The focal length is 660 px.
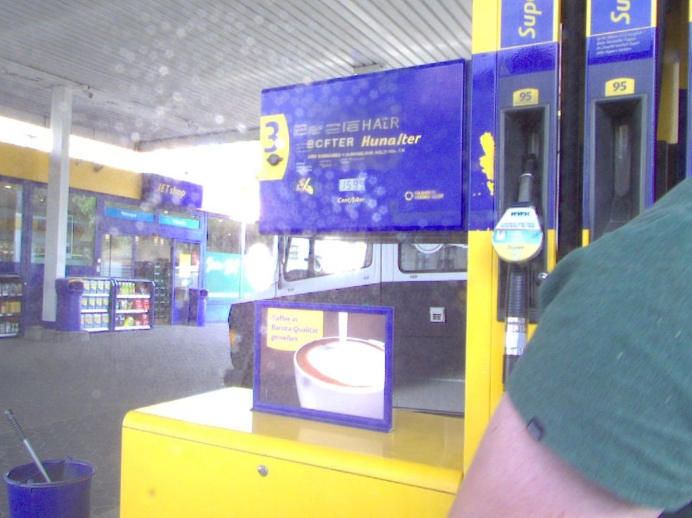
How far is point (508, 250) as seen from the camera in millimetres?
1253

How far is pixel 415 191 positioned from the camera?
1.28 meters

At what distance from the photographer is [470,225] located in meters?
1.23

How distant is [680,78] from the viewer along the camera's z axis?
113cm

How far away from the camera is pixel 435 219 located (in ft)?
4.20

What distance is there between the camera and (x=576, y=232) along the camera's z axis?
3.87 ft

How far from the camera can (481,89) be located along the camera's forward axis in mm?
1234

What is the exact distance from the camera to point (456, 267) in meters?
1.24

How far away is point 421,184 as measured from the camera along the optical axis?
1281 millimetres
